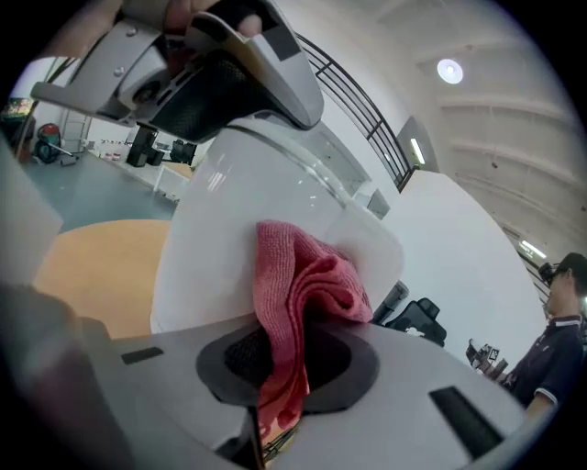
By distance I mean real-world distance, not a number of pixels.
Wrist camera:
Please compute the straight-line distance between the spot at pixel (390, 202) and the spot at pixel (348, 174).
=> 1.38 meters
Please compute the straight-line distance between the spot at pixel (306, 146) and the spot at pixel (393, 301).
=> 3.99 meters
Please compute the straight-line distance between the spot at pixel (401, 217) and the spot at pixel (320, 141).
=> 2.50 meters
